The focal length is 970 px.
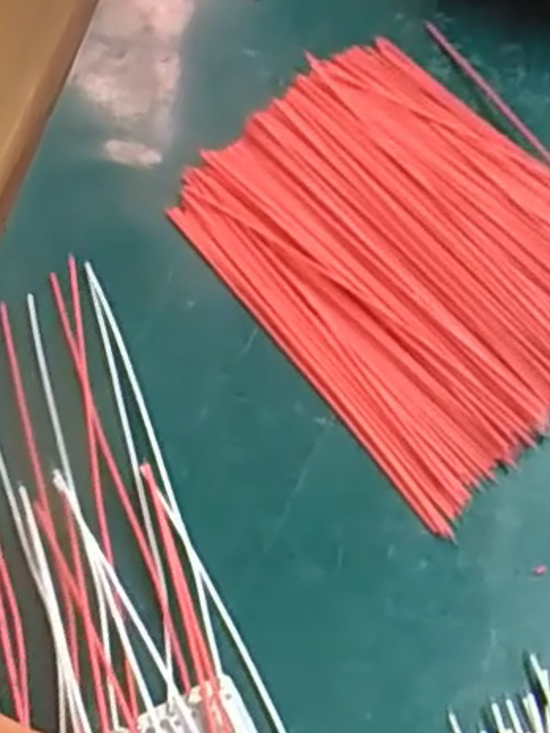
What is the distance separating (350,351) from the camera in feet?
1.02

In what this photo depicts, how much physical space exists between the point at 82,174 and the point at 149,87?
48mm

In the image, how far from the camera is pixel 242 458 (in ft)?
0.96

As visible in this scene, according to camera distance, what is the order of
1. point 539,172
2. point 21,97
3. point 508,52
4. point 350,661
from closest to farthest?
point 350,661
point 539,172
point 508,52
point 21,97

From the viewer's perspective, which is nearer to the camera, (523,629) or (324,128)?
(523,629)

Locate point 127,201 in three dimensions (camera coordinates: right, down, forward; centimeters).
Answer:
(-5.1, -5.7, 33.9)

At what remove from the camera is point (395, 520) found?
286 millimetres

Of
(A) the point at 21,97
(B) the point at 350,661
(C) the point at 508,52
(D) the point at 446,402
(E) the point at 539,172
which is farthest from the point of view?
(A) the point at 21,97

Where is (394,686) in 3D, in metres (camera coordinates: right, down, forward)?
(0.033, 0.088, 0.263)

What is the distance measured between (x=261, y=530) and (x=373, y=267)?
95 millimetres

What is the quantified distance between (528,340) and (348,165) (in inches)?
3.41

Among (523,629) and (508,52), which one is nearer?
(523,629)

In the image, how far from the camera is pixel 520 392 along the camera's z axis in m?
0.30

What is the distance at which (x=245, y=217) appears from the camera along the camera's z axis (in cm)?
33.1

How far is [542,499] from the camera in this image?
0.952 ft

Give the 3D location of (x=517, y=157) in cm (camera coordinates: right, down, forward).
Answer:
(8.4, -7.2, 34.1)

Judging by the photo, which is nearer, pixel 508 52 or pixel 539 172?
pixel 539 172

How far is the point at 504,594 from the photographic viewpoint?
27.7 cm

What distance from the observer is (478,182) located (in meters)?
0.33

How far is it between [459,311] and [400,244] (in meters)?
0.03

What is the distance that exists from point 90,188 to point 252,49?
8.9cm

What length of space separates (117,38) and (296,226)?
0.372 ft

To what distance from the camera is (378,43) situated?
0.38 m
